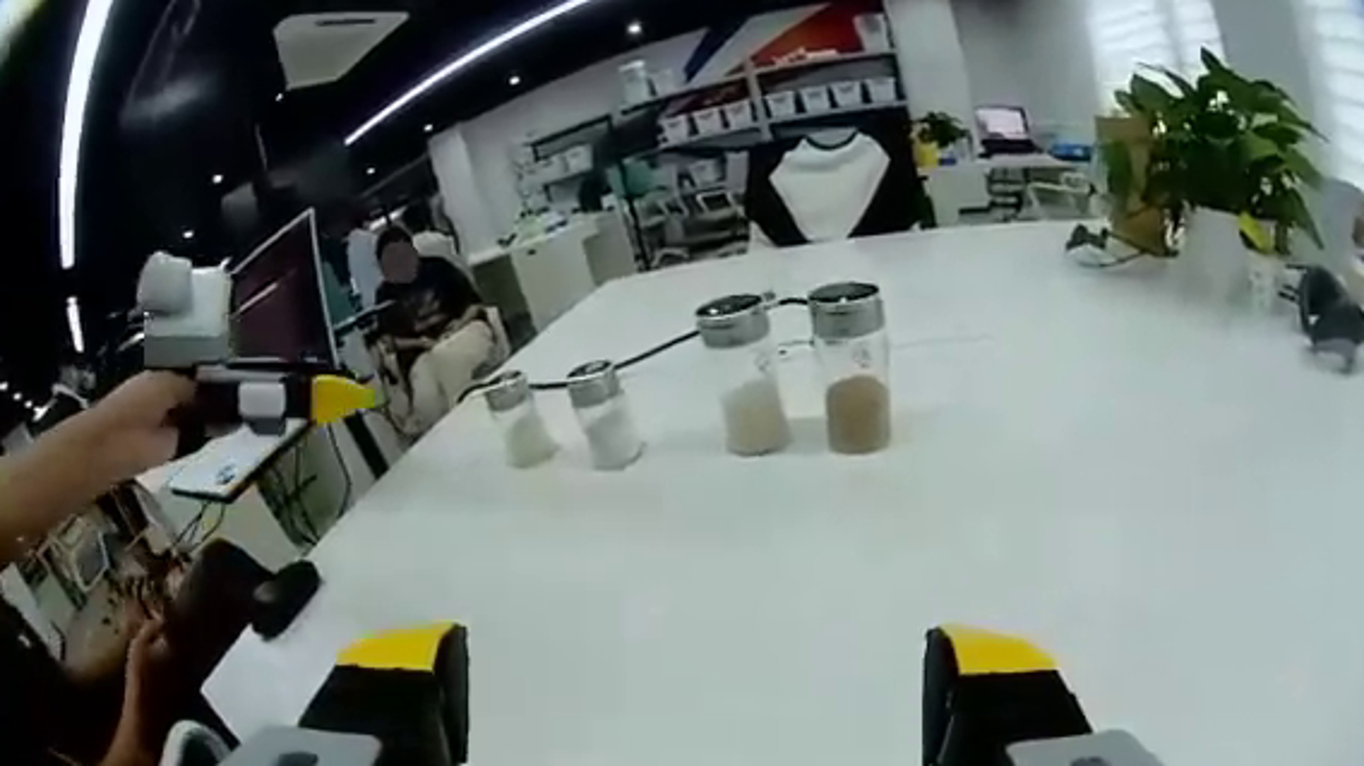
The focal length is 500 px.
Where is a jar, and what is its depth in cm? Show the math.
Position in the image: (596, 395)
Edge pixels: (586, 366), (623, 467)
Apparent size = √((623 - 586)² + (467 - 366)²) = 108 px
Real size ≈ 9.6 cm
Distance from the camera = focal length · real size / apparent size = 500 · 9.6 / 108 = 44.4 cm
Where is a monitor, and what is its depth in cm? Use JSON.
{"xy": [282, 322], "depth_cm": 56.0}
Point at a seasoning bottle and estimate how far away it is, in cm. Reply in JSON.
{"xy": [841, 310], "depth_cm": 33.8}
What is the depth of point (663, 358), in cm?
66.2
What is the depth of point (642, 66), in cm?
440.7
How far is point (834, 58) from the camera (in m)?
3.948
